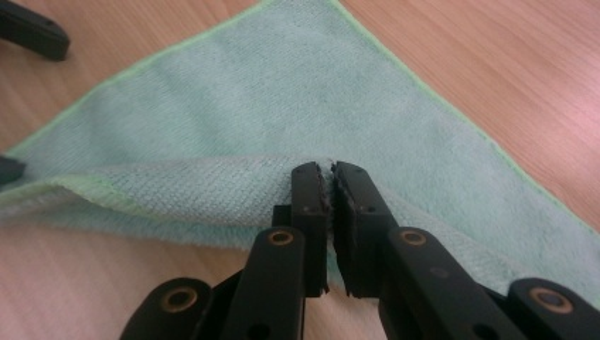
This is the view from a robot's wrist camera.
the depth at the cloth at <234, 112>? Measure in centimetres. About 17.6 centimetres.
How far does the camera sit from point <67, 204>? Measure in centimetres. Depth: 14.4 centimetres.
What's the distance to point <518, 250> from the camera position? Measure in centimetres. It's roughly 15.5 centimetres from the lens.
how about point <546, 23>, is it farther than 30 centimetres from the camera No
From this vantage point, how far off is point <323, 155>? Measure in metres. 0.169 metres from the camera.
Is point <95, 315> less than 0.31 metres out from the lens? Yes
